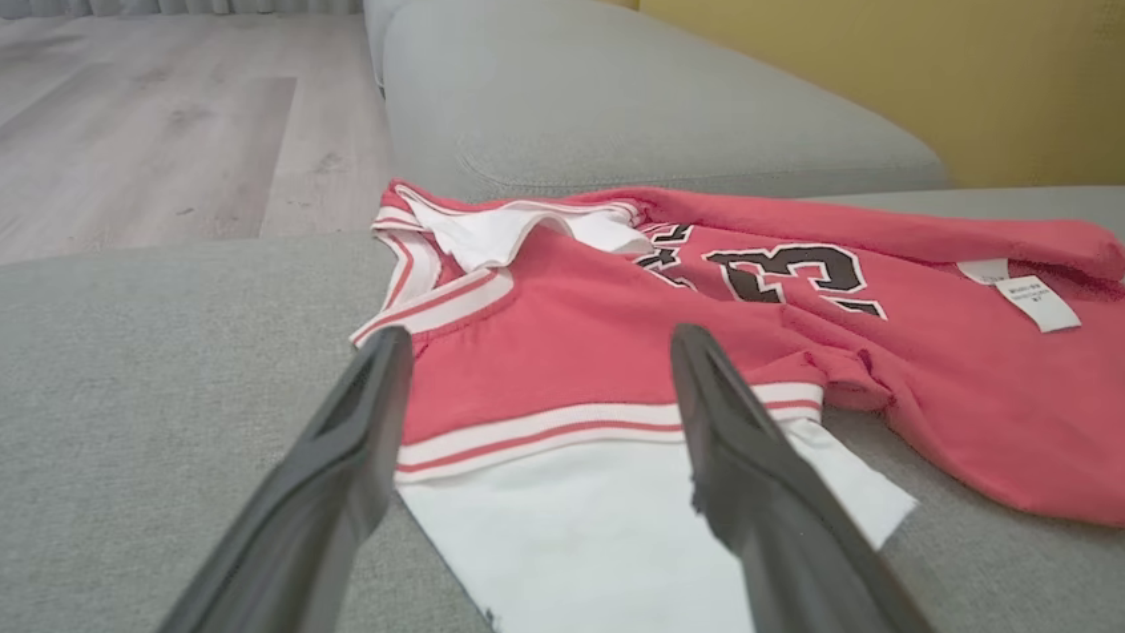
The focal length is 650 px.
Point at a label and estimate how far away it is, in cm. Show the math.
Location: (1027, 291)
Edges: (1013, 278), (1065, 328)
Size in pixels = sqrt((1065 - 1013)^2 + (328 - 278)^2) = 72 px
Actual size ≈ 3.3 cm
Depth = focal length * actual size / size in pixels = 650 * 3.3 / 72 = 29.8 cm
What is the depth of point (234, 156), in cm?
151.0
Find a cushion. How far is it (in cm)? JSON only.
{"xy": [555, 95], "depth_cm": 71.7}
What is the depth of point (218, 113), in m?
1.789
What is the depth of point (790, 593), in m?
0.065
